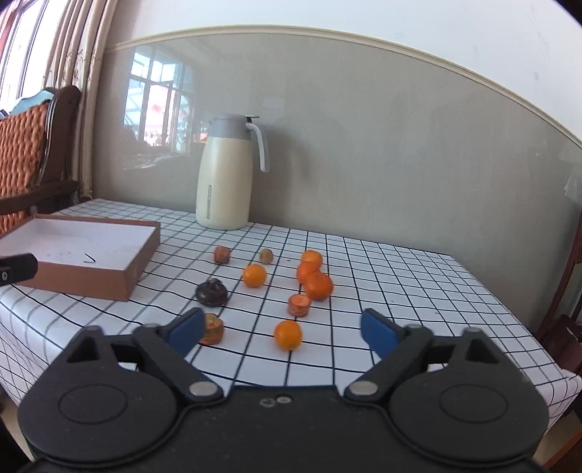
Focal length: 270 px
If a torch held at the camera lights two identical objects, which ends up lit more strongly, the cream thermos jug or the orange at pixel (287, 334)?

the orange

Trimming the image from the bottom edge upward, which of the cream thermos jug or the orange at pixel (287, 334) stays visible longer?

the cream thermos jug

